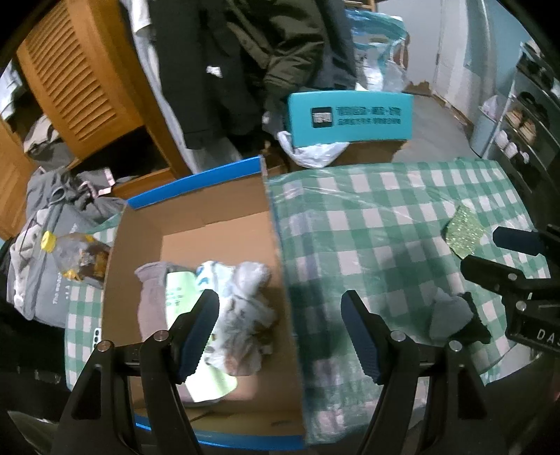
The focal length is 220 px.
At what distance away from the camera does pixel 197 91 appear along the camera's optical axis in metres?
0.403

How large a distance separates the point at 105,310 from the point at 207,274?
0.148m

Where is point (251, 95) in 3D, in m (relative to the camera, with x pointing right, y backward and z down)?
(-0.070, -0.469, -0.367)

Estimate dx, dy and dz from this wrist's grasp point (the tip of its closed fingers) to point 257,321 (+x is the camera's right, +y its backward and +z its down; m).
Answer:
(-0.024, -0.103, 0.064)

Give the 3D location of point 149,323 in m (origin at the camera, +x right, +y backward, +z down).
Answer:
(-0.170, -0.227, 0.115)

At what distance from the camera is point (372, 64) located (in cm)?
38.2

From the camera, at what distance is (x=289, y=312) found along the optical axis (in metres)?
0.157

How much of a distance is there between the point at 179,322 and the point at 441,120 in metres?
1.744

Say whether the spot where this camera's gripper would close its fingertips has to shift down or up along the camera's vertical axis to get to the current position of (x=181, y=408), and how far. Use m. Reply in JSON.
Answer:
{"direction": "down", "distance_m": 0.016}

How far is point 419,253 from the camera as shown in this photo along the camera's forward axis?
0.285 metres

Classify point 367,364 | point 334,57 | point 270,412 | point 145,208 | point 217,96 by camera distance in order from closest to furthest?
1. point 367,364
2. point 270,412
3. point 145,208
4. point 334,57
5. point 217,96

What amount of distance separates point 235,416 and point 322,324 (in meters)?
0.162

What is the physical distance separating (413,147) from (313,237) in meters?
1.022

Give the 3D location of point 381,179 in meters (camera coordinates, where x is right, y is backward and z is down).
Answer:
(0.185, -0.346, -0.102)

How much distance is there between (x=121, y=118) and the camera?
18.37 inches

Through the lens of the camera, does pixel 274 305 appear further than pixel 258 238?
No

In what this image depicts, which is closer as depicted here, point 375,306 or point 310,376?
point 310,376

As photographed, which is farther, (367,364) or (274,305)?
(274,305)

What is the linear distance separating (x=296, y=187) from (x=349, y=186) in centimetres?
9.2

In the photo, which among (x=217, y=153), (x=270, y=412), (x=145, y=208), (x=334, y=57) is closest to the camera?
(x=270, y=412)

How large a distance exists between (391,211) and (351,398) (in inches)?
11.30

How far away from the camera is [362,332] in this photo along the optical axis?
79 millimetres

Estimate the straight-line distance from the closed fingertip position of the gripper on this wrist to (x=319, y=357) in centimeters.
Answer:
15.2

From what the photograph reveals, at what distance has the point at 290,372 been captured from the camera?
227 millimetres

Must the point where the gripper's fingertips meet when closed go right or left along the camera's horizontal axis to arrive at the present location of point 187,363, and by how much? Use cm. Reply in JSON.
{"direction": "left", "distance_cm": 3.4}

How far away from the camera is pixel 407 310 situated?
24.5 centimetres

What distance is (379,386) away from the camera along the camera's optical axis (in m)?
0.192
